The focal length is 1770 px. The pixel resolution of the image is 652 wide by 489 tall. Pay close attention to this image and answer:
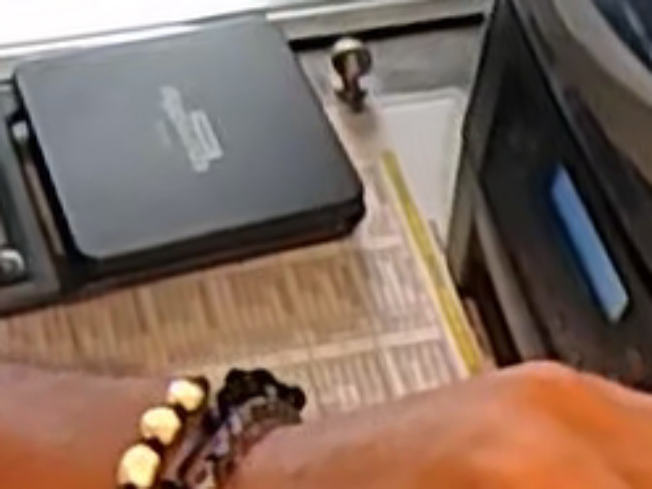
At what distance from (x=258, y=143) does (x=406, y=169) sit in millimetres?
78

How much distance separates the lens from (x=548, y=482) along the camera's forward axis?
0.305 metres

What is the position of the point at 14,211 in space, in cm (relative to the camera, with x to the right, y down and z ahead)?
(-13.5, -1.4, 75.8)

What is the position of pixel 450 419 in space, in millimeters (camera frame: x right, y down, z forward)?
(23, 32, 327)

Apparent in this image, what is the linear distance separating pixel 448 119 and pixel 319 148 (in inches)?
2.95

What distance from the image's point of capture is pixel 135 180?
754 millimetres

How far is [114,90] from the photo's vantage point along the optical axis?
0.775m

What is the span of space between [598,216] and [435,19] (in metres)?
0.289

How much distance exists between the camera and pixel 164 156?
2.491 feet

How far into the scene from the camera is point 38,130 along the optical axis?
0.767 m

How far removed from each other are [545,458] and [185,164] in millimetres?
469

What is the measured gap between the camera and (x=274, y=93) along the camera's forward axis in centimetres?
78.2

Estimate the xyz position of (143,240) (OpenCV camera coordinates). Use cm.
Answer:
(-7.6, -0.2, 72.9)

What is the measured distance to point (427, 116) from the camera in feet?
2.676

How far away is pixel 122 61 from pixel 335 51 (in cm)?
10.7

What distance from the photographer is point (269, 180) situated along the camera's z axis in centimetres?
75.7

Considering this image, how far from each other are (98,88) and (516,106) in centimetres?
21.2

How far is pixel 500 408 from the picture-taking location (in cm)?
32.1
